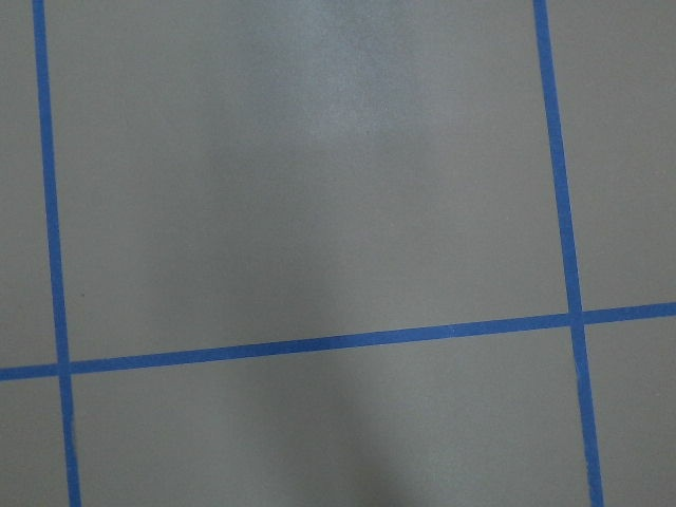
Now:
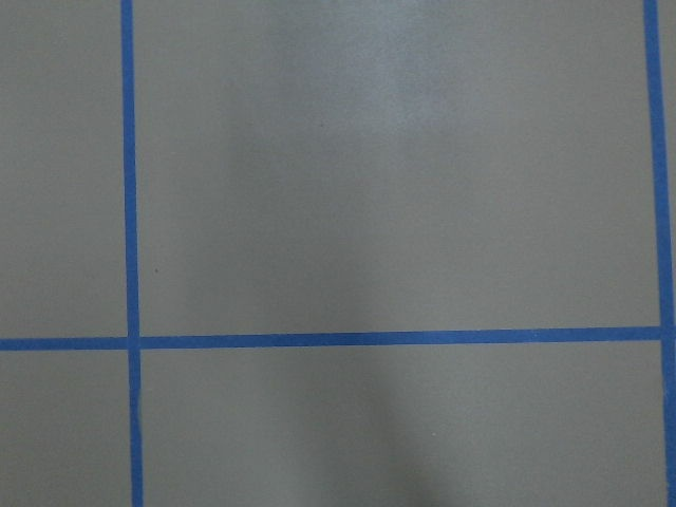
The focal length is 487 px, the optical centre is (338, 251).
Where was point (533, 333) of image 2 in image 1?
[452, 328]
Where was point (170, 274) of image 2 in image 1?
[96, 297]
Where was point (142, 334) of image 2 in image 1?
[71, 359]
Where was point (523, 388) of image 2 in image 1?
[446, 382]
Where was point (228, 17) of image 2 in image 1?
[138, 41]
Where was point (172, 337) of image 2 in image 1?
[102, 359]
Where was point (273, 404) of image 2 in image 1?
[206, 417]
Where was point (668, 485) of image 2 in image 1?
[588, 464]
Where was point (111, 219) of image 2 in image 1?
[33, 246]
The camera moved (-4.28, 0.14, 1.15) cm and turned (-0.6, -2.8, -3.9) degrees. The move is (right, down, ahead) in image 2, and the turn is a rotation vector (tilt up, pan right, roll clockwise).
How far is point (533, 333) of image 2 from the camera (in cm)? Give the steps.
In image 1: (452, 328)
Lens distortion: small
With the camera's turn undone = (452, 328) rotated by (0.6, 2.8, 3.9) degrees = (472, 332)
Shift in x = 472 - 533 = -61 px
Pixels from centre = 472 - 338 = 134 px
Depth = (focal length * move right - pixels from centre * move ahead) / shift = (487 * (-4.28) - 134 * 1.15) / (-61) = (-2084.36 - 154.1) / (-61) = -2238.46 / (-61) = 36.7 cm
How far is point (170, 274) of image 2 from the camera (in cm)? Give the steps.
In image 1: (96, 297)
Lens distortion: small
With the camera's turn undone = (96, 297) rotated by (0.6, 2.8, 3.9) degrees = (123, 276)
Shift in x = 123 - 170 = -47 px
Pixels from centre = 123 - 338 = -215 px
Depth = (focal length * move right - pixels from centre * move ahead) / shift = (487 * (-4.28) - (-215) * 1.15) / (-47) = (-2084.36 - (-247.25)) / (-47) = -1837.11 / (-47) = 39.1 cm
